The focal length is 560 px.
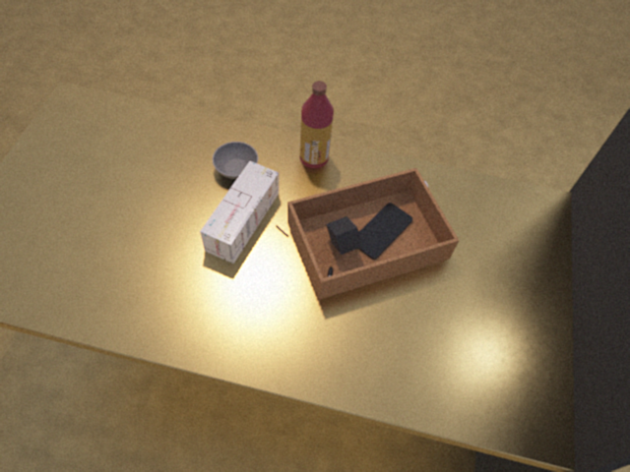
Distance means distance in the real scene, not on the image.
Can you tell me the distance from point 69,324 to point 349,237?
571 millimetres

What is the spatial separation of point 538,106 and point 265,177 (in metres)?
1.64

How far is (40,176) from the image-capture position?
1.26m

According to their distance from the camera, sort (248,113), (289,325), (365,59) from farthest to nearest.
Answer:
(365,59) → (248,113) → (289,325)

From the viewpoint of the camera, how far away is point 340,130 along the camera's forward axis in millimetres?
2237

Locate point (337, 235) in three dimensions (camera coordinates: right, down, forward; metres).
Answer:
(0.044, -0.001, 1.120)

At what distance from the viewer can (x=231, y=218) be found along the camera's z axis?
3.714 ft

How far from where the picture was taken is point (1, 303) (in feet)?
3.57

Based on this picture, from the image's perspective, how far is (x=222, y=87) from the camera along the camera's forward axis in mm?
2336

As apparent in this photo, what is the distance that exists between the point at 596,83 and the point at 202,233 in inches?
83.04

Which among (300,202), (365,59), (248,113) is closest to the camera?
(300,202)

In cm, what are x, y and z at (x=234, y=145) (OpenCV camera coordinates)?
(-18.7, -21.2, 129.9)

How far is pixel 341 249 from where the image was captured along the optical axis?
1133mm

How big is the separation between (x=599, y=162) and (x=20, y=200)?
4.107 ft

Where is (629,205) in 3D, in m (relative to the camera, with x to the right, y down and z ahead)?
(0.565, -0.056, 1.001)

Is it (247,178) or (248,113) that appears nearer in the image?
(247,178)

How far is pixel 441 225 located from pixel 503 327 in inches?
9.49

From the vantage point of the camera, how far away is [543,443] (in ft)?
3.27

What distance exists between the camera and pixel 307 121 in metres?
1.19

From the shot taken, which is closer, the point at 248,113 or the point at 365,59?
the point at 248,113

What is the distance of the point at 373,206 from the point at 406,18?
1725 millimetres

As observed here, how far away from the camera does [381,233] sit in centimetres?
120.8

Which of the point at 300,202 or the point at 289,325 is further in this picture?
the point at 300,202
